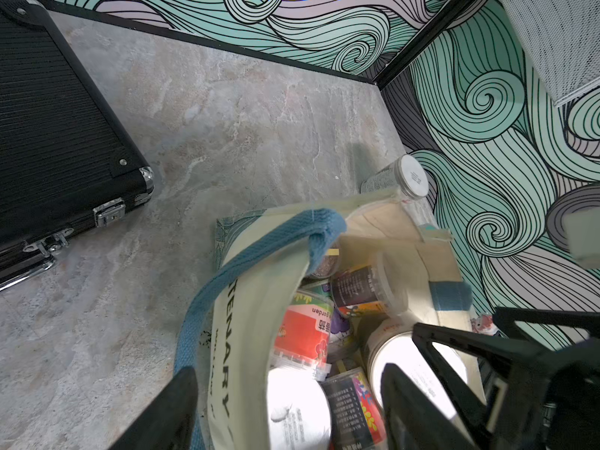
What's nearer the camera in this picture, the flat black ribbed case at (11,135) or point (420,291)?
The flat black ribbed case at (11,135).
What's the depth of point (0,179) in this frame (cm)?
18.9 centimetres.
How far is point (354,33) from me, looking through this camera (cm)?
59.3 centimetres.
How far into the scene is the white-lidded jar at (300,405), counting from the camera (cm)?
21.9 centimetres.
